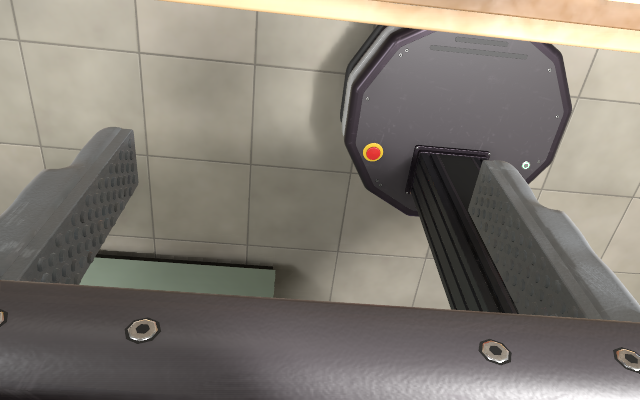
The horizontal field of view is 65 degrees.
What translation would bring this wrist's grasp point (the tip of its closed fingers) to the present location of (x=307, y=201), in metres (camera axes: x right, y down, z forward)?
(-0.035, 0.014, 1.386)

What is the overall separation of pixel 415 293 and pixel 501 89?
0.881 meters

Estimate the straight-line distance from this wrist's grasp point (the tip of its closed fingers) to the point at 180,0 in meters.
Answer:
0.390

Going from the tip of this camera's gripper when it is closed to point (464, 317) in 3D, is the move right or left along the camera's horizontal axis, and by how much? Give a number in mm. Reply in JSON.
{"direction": "right", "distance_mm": 26}

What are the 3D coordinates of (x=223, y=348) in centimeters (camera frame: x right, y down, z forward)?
(-1.3, 2.0, 6.8)

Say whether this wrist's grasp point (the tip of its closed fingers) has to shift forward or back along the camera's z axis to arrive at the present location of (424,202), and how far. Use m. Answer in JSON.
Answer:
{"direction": "forward", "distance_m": 0.926}

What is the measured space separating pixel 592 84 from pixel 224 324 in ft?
5.064

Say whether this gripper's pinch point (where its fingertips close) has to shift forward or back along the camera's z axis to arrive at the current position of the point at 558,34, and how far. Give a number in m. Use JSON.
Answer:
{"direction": "forward", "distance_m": 0.343}

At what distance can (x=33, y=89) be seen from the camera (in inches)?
52.78

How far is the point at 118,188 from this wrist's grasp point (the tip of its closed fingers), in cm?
5.9

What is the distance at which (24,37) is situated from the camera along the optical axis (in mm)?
1269

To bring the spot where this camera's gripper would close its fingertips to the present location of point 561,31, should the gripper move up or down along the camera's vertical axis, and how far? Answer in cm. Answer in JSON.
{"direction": "up", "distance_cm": 16.2}

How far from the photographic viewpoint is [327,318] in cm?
7.5

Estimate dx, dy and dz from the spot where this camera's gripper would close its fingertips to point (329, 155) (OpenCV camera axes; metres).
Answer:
(0.031, -0.122, 1.303)

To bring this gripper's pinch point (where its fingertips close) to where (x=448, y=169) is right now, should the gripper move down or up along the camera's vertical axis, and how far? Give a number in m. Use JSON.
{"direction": "up", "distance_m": 0.058}

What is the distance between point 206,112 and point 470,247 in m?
0.846

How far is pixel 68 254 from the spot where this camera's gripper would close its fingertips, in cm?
7.6

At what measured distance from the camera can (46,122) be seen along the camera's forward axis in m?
1.391

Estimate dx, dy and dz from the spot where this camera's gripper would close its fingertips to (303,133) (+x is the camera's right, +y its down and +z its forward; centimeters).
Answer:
(-4.4, -18.1, 126.4)

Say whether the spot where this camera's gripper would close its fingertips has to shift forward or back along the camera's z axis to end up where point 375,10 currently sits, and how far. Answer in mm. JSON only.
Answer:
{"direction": "forward", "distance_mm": 327}
